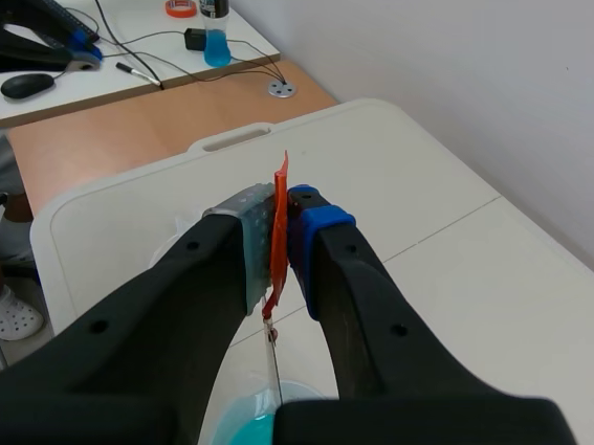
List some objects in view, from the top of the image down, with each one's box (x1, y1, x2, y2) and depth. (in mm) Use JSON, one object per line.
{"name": "black power adapter", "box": [183, 28, 206, 51], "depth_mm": 1089}
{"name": "black computer mouse", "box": [0, 73, 54, 99], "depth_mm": 897}

